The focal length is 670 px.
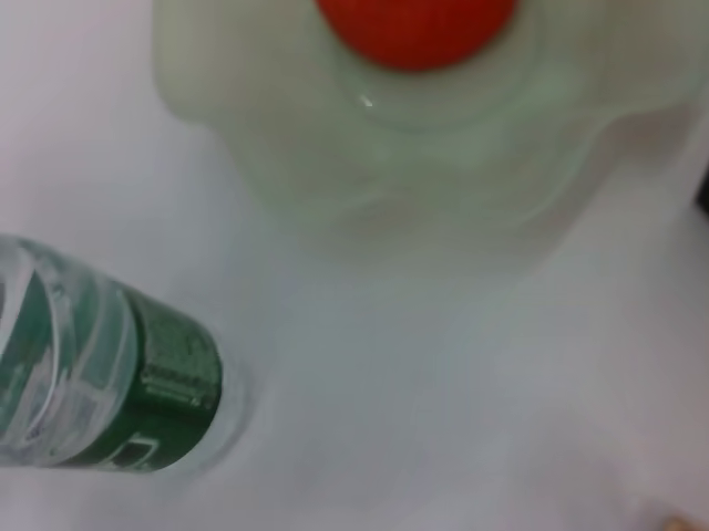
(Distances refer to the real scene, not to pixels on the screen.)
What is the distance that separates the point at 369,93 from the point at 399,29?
34 mm

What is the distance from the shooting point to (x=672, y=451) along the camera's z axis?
0.220 m

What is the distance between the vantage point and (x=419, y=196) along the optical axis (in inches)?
10.72

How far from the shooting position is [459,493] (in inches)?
9.14

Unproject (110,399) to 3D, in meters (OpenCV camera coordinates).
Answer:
(-0.067, 0.036, 0.181)

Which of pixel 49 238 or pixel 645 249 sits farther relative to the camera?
pixel 49 238

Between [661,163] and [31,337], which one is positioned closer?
[31,337]

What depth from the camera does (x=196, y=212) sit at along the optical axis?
0.976 ft

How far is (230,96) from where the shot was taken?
0.885 ft

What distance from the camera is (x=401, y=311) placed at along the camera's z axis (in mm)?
259

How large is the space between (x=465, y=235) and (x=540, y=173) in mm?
38

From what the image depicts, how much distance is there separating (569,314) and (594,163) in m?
0.061

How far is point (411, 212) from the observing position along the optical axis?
27.1cm

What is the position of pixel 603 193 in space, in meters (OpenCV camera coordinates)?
(0.091, -0.028, 0.254)

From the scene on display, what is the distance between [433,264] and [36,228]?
19.0 centimetres

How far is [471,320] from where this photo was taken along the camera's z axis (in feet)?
0.824

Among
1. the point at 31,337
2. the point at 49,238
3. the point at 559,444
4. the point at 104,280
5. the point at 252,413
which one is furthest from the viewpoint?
the point at 49,238

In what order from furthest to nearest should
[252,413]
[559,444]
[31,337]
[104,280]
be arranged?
[252,413] → [559,444] → [104,280] → [31,337]

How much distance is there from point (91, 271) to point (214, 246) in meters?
0.103

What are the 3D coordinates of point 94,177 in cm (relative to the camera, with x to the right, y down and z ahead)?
(-12.6, -4.2, 31.8)

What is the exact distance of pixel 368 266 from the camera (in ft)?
0.881

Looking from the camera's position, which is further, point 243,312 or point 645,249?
point 243,312

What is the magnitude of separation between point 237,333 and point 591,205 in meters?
0.147
